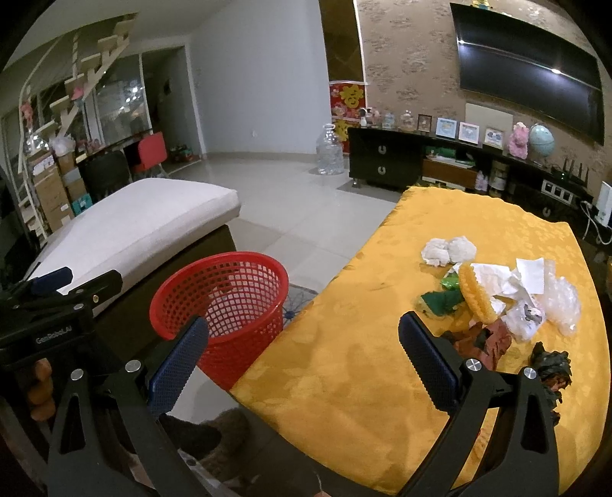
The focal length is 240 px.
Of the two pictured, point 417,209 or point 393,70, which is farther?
point 393,70

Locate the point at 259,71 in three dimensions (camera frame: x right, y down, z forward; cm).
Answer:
(-48.5, -197.2, 199.0)

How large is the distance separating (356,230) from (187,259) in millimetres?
824

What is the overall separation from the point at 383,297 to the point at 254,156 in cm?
285.8

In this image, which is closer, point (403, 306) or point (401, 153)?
point (403, 306)

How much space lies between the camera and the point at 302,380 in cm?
21.3

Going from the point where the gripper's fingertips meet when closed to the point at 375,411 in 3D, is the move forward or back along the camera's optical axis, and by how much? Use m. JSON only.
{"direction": "forward", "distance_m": 0.047}

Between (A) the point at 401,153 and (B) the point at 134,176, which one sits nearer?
(A) the point at 401,153

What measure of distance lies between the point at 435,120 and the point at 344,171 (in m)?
0.949

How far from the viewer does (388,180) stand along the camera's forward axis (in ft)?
4.680

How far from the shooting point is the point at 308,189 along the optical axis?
1.691 metres

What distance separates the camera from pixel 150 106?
356.5 centimetres

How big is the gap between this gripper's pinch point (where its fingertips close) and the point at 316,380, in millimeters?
124

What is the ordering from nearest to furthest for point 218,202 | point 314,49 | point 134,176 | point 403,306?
point 403,306 → point 218,202 → point 314,49 → point 134,176

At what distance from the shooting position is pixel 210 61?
2245 mm

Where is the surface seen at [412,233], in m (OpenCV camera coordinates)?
(0.201, -0.036, 0.405)

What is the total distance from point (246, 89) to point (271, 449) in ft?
10.016

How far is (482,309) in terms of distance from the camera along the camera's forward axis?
174 mm

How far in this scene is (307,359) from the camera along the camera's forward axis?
0.762 ft

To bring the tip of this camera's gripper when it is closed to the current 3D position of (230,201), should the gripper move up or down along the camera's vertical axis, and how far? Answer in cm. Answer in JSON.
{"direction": "up", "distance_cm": 17.8}

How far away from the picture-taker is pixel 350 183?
66.78 inches

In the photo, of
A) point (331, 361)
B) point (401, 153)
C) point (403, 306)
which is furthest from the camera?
point (401, 153)

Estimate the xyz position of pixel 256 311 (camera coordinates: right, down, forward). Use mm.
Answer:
(-89, 110, 428)

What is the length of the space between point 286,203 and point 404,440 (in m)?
1.465

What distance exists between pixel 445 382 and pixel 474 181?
1.495 m

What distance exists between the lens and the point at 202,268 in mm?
388

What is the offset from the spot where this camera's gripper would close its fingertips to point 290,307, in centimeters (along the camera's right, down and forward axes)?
(-3.1, 8.5, 38.6)
